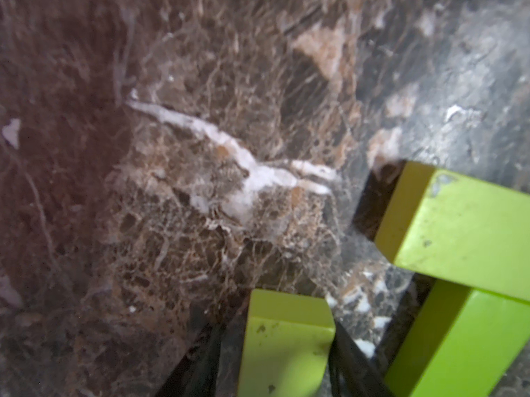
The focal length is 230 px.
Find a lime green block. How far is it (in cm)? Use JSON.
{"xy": [283, 361], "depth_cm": 8.2}
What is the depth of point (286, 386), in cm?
8.6
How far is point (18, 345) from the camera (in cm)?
10.0
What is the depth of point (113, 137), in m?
0.08
